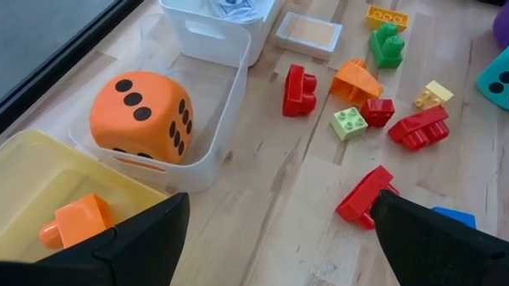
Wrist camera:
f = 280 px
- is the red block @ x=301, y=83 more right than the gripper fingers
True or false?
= True
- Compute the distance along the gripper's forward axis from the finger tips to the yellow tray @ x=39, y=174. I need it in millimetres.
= 185
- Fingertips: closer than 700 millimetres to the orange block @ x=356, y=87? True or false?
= True
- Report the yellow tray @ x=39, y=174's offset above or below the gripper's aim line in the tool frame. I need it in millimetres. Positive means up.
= -71
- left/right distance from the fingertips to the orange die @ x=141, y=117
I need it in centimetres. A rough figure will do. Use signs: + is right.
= -12
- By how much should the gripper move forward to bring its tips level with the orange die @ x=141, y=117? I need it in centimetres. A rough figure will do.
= 15
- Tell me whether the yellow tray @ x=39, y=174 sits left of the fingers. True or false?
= True
